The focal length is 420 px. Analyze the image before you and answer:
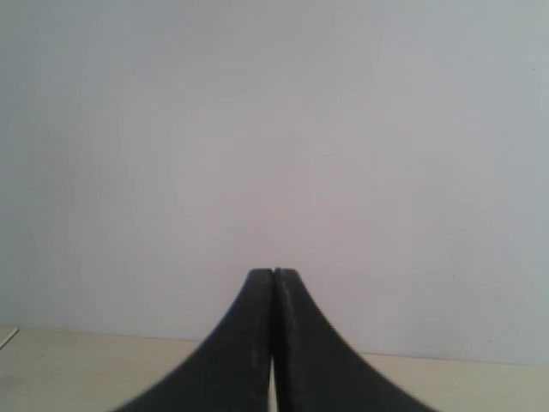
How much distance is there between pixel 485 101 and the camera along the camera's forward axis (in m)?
0.647

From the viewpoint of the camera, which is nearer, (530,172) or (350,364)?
(350,364)

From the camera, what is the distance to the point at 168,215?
69.0 cm

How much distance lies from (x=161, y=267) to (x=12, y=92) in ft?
1.144

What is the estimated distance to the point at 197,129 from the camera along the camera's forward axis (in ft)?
2.125

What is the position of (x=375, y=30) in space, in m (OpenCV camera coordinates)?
(0.147, -0.224, 0.611)

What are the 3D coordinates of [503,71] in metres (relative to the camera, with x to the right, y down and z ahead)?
(0.342, -0.171, 0.634)

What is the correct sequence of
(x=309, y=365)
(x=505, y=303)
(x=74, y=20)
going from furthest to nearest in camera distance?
1. (x=505, y=303)
2. (x=74, y=20)
3. (x=309, y=365)

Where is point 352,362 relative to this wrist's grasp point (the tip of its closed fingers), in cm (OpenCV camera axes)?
(1.2, -0.2, -4.6)

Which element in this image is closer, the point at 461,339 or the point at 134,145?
the point at 134,145

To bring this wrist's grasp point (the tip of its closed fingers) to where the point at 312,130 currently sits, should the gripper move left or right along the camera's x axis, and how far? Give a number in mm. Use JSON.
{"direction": "right", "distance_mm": 60}

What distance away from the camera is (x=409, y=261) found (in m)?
0.727

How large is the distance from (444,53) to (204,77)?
0.354m

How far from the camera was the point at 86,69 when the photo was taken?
2.026 feet

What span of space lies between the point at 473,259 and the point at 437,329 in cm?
14.8

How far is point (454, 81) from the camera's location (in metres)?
0.636

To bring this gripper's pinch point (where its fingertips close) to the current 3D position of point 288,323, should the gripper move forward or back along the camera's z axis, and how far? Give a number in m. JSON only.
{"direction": "back", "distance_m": 0.032}

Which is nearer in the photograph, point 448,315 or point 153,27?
point 153,27

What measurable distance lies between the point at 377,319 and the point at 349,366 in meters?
0.744

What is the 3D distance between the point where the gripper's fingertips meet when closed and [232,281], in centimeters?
62.7

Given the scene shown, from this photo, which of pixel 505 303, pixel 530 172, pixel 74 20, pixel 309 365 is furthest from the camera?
pixel 505 303

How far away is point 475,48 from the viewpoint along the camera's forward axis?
0.623 metres

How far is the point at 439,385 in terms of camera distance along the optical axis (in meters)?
0.714

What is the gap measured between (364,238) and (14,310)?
616 millimetres

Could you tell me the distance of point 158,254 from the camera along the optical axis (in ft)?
2.333

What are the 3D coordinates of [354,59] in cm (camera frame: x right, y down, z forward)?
(12.0, -18.7, 62.3)

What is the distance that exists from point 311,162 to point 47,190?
420mm
